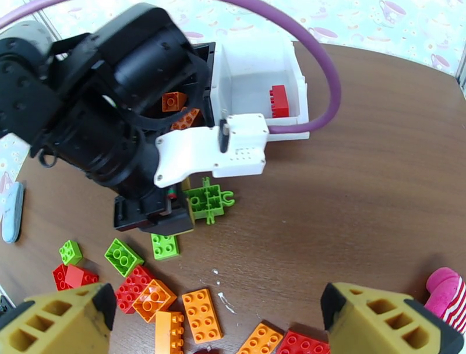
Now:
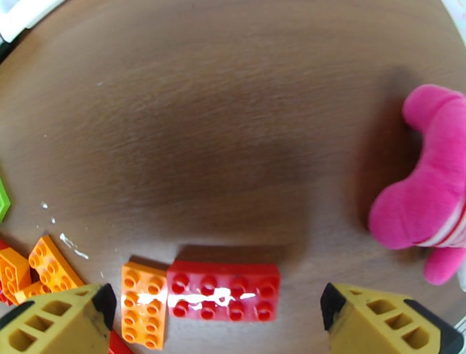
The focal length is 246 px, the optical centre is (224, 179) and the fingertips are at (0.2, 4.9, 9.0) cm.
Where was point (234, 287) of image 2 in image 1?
[317, 348]
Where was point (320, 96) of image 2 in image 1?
[387, 268]
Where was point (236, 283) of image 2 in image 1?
[319, 345]
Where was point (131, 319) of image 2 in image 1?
[245, 352]
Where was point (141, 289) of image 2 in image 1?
[266, 337]
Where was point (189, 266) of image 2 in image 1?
[297, 334]
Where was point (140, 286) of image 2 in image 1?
[265, 336]
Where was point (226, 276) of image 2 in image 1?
[316, 342]
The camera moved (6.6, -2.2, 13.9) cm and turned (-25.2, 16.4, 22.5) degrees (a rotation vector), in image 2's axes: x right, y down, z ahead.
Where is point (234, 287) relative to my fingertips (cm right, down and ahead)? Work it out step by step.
In image 1: (317, 348)
Lens distortion: too large to triangulate
Estimated depth ≈ 12.4 cm
Right of the camera ≈ 0.5 cm
Down from the camera ≈ 5.9 cm
From the fingertips = (right, down, depth) - fingertips = (0.5, 5.9, 12.4) - (0.2, 4.9, 9.0) = (0.3, 1.0, 3.4) cm
Between the fingers? no
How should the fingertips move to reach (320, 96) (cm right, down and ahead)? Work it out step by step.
In image 1: (387, 268)
Lens distortion: too large to triangulate
Estimated depth ≈ 13.5 cm
Right of the camera ≈ 5.9 cm
Down from the camera ≈ -5.1 cm
From the fingertips = (right, down, depth) - fingertips = (5.9, -5.1, 13.5) - (0.2, 4.9, 9.0) = (5.7, -10.0, 4.5) cm
Between the fingers? no
